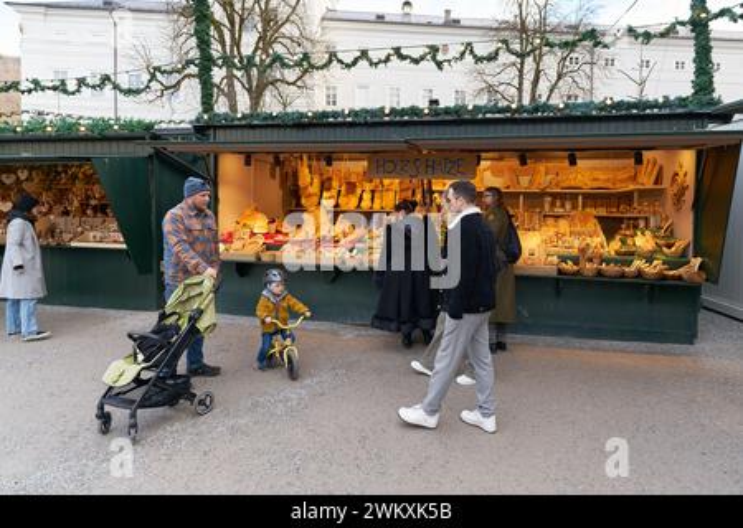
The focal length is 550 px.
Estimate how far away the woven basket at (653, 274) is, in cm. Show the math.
Endpoints: (640, 273), (663, 272)
Physical size: about 28.2 cm
Apparent size = sqrt((663 - 640)^2 + (273 - 272)^2) = 23 px
Distance = focal length * physical size / apparent size = 550 * 28.2 / 23 = 674.3 cm
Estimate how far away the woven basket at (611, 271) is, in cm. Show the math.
Endpoints: (598, 271), (623, 271)
Physical size: about 31.1 cm
Apparent size = 623 - 598 = 25 px
Distance = focal length * physical size / apparent size = 550 * 31.1 / 25 = 684.2 cm
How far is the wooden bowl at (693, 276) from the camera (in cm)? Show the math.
Endpoints: (682, 277), (705, 277)
Physical size: about 27.0 cm
Apparent size = 705 - 682 = 23 px
Distance = focal length * physical size / apparent size = 550 * 27.0 / 23 = 645.7 cm
